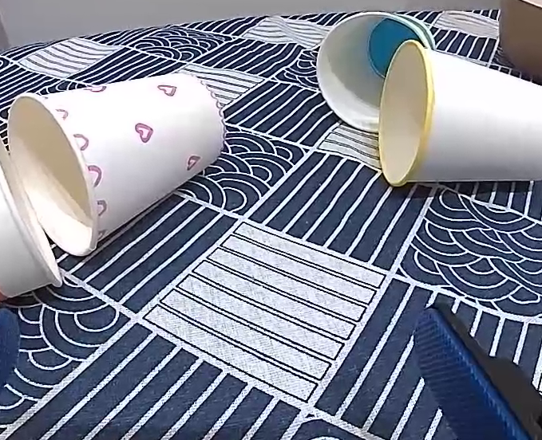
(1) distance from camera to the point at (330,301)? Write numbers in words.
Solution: Eight inches.
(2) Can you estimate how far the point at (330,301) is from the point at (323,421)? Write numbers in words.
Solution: Two inches.
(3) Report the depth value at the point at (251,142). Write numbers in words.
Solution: Twelve inches.
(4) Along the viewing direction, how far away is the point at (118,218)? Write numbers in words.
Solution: Eight inches.
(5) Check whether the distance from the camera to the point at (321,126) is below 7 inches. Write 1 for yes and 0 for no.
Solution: 0
